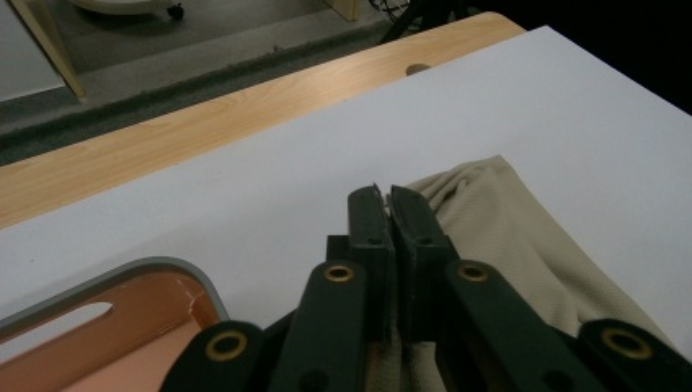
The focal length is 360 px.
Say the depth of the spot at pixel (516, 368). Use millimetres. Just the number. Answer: 49
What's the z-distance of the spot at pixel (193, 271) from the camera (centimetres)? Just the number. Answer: 19.6
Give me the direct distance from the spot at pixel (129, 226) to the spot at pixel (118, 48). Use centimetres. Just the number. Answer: 143.4
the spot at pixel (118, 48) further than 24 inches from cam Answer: yes
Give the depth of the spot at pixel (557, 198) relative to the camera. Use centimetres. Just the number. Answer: 36.8
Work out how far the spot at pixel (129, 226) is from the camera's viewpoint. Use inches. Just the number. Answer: 12.0
